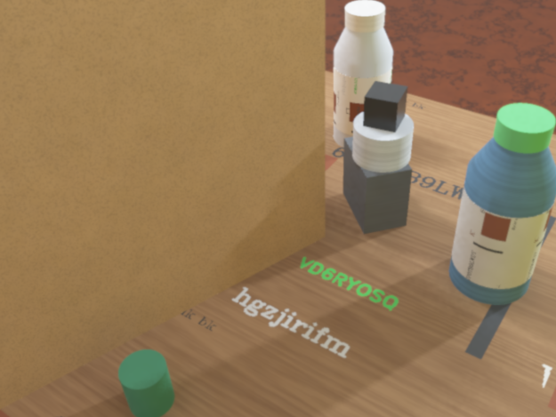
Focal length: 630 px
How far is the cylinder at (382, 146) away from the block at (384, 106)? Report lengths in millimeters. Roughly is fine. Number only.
26
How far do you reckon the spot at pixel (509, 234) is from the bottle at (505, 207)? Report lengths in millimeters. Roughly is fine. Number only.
20
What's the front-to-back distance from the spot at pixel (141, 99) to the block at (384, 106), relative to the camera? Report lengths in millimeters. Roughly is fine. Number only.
97
